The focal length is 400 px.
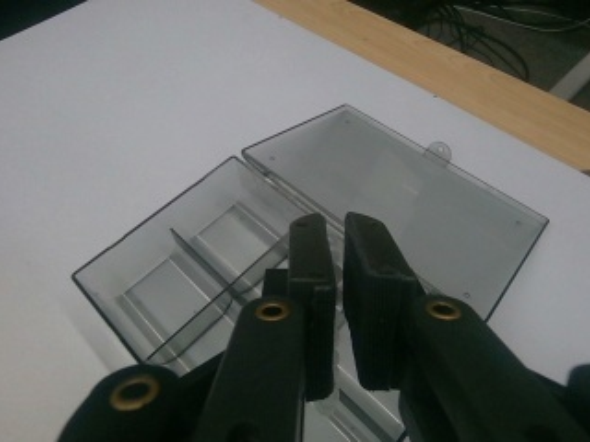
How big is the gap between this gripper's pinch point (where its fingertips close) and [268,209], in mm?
182

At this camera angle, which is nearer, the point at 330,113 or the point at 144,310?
the point at 144,310

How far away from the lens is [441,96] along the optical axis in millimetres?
386

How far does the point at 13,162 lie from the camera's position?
0.34m

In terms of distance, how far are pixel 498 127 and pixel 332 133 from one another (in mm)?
155

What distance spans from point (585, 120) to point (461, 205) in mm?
178

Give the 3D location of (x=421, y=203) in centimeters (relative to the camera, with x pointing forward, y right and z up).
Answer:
(29.3, 9.2, 1.3)

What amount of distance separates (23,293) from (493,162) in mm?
355

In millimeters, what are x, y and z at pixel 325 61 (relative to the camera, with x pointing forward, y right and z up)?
(396, 30, 158)

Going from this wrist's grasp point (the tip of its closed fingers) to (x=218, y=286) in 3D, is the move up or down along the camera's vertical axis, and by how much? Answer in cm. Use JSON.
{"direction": "down", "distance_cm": 3.7}

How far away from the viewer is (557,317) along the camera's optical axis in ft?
0.81

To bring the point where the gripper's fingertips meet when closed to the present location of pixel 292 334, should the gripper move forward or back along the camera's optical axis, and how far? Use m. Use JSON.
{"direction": "back", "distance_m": 0.049}

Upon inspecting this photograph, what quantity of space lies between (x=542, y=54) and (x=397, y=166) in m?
1.67

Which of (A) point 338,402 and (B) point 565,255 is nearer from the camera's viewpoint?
(A) point 338,402

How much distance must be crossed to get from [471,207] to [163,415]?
281 mm

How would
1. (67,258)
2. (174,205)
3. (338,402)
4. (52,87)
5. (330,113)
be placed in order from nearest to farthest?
1. (338,402)
2. (174,205)
3. (67,258)
4. (330,113)
5. (52,87)

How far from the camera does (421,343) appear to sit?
64 mm

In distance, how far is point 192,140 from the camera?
1.122 ft

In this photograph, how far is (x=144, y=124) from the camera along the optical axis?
35.6cm

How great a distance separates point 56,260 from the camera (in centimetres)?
28.1

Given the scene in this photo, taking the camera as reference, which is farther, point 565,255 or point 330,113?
point 330,113

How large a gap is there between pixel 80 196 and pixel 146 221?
108 mm

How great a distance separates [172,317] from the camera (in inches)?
9.96

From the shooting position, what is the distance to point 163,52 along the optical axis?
0.42m

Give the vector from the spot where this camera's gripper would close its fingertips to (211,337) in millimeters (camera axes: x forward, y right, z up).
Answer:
(131, -59, -65)

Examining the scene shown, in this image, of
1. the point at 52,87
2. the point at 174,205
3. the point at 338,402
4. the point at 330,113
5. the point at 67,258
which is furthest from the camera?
the point at 52,87

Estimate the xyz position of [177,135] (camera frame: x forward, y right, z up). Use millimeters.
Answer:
(346, -102, 74)
